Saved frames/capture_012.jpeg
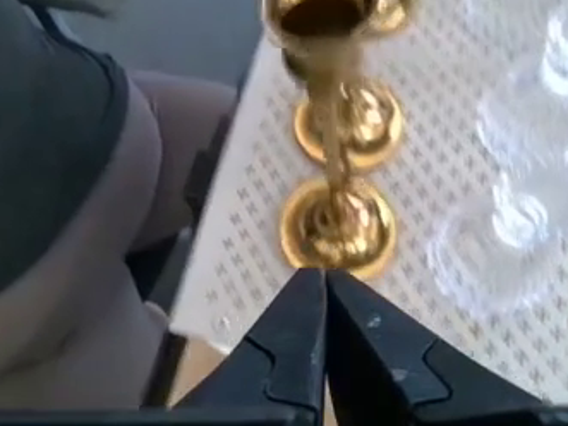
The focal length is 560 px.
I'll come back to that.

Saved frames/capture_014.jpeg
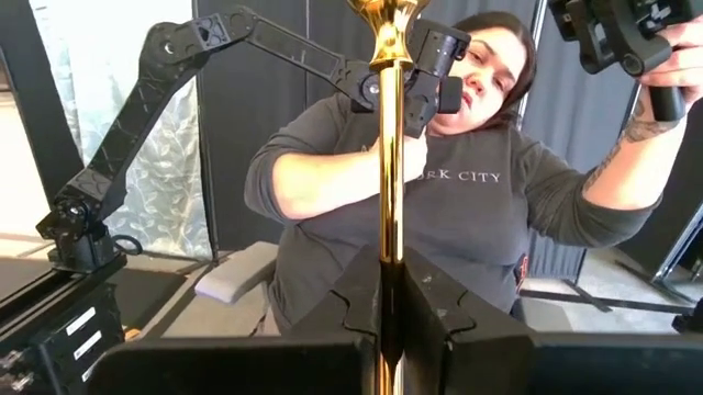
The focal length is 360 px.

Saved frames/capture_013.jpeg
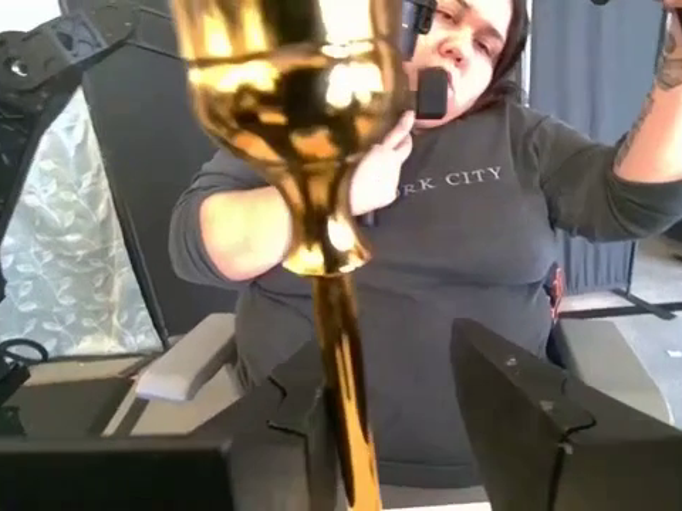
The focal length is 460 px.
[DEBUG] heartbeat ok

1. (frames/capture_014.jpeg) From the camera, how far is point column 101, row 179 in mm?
I'd estimate 502 mm.
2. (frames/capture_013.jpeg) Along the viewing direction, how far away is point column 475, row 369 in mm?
The depth is 87 mm.
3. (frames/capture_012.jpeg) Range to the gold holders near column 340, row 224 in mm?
That's 322 mm.
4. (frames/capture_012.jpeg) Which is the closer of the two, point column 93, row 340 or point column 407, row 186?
Point column 407, row 186 is in front.
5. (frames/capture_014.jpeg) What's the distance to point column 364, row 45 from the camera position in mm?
Roughly 1718 mm.
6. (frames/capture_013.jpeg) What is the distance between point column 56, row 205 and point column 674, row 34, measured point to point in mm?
~2099 mm
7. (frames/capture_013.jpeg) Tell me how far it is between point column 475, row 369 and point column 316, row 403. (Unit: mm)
It's about 36 mm.
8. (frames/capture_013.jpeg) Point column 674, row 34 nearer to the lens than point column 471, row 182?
Yes.
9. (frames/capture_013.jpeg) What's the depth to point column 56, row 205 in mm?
The depth is 1918 mm.
